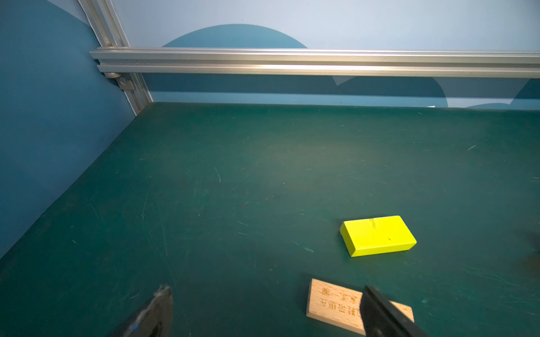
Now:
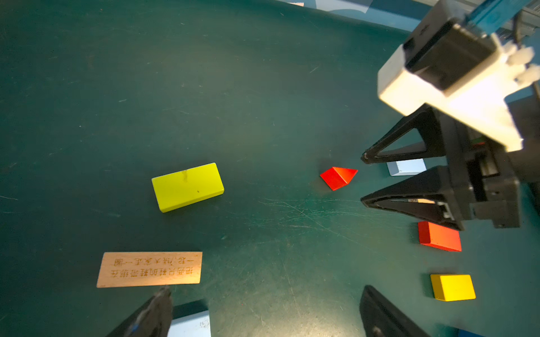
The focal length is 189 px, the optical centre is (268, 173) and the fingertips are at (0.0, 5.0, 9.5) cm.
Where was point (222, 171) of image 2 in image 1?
[408, 225]
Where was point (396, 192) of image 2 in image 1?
out of view
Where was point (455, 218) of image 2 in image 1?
out of view
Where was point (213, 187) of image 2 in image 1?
[403, 238]
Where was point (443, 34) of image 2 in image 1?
out of view
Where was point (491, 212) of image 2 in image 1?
out of view
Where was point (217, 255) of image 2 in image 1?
[423, 323]
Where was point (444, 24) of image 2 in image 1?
out of view
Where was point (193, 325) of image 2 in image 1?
out of view
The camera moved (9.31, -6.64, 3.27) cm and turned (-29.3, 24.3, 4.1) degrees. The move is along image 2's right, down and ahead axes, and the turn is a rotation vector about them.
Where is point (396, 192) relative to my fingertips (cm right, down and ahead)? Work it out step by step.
In image 1: out of view, so can't triangulate
Depth by eye ≈ 16.1 cm
Right of the camera ≈ 11.0 cm
Down from the camera ≈ 1.5 cm
From the fingertips = (right, down, depth) - fingertips = (11.0, 1.5, 16.1) - (0.0, 5.0, 9.5) = (11.0, -3.5, 6.6) cm
Is that point where the fingertips would close? no
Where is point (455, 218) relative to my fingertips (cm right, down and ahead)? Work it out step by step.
In image 1: out of view, so can't triangulate
Depth by eye ≈ 13.4 cm
Right of the camera ≈ 13.4 cm
Down from the camera ≈ 3.0 cm
From the fingertips = (right, down, depth) - fingertips = (13.4, 3.0, 13.4) - (0.0, 5.0, 9.5) = (13.4, -2.0, 3.9) cm
Is that point where the fingertips would close? no
